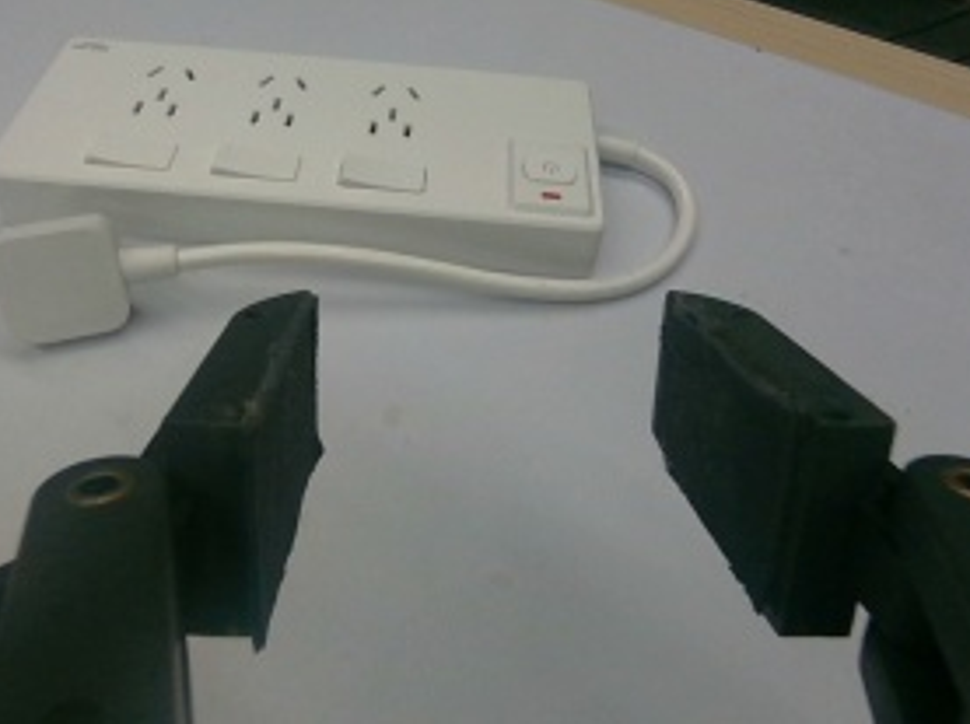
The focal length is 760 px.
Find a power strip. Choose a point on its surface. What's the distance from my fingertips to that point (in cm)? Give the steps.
Where the fingertips would meet: pixel (479, 347), depth ≈ 11.2 cm
Power strip: pixel (211, 145), depth ≈ 27.0 cm
Ahead = object depth − fingertip depth = 27.0 − 11.2 = 15.8 cm
Right of the fingertips ≈ -8.2 cm
Down from the fingertips ≈ -6.3 cm
Straight-line distance = √(ahead² + right² + down²) = √(15.8² + (-8.2)² + (-6.3)²) = 18.9 cm
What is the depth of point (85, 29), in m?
0.357
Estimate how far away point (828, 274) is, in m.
0.278
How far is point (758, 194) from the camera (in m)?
0.305
